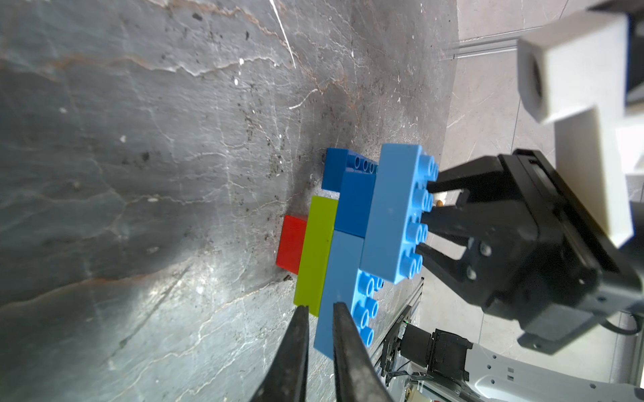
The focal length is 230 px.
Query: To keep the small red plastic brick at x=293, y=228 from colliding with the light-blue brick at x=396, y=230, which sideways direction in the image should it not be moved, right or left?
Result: Right
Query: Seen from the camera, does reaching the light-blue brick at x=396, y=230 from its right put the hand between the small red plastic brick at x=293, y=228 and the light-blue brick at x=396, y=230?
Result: No
